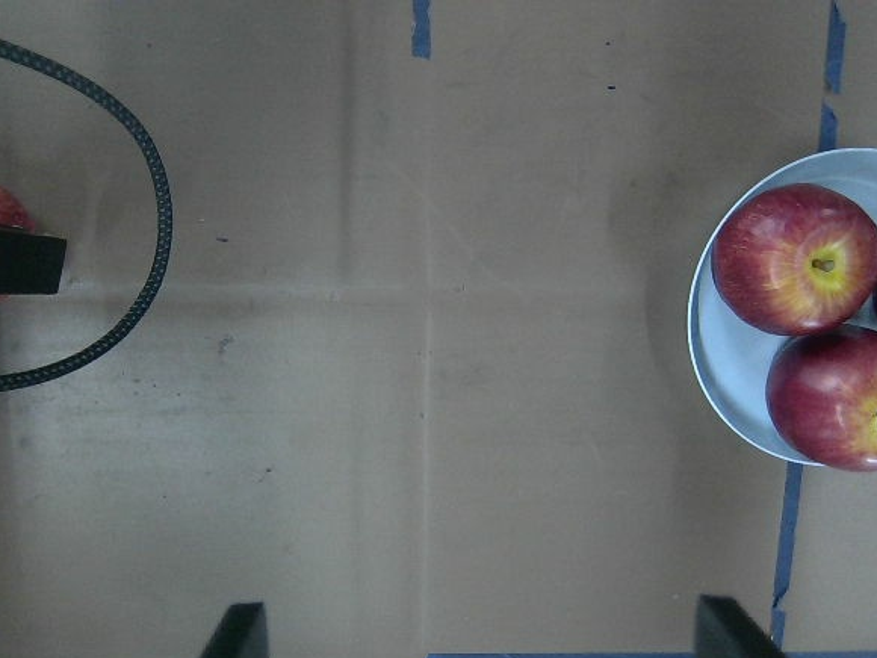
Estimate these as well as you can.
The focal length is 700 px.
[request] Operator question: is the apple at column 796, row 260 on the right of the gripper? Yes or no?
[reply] yes
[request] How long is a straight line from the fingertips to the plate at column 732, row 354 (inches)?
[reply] 12.2 in
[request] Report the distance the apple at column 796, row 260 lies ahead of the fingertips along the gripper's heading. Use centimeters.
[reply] 19.3 cm
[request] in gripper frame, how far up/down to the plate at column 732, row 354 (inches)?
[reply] up by 1.6 in
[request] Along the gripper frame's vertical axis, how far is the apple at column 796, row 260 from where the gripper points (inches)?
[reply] up by 3.6 in
